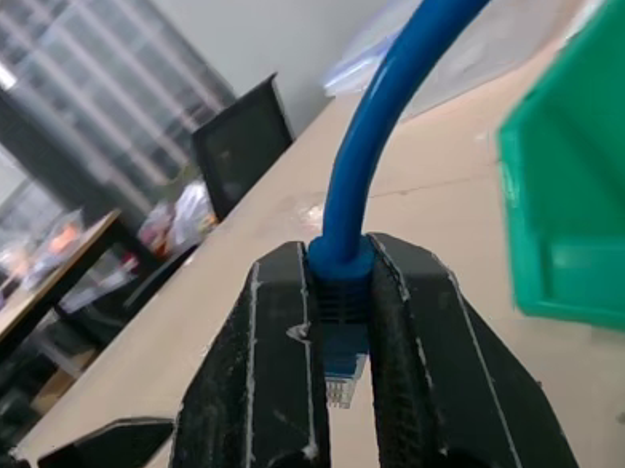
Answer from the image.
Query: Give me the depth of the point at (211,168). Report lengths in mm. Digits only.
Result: 1124
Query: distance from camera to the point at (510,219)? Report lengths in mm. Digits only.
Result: 218
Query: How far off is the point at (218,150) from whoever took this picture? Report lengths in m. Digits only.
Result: 1.096
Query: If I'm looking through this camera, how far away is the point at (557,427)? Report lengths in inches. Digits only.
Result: 2.6
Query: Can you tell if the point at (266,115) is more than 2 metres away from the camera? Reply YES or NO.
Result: NO
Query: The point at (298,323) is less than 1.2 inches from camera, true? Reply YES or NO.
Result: NO
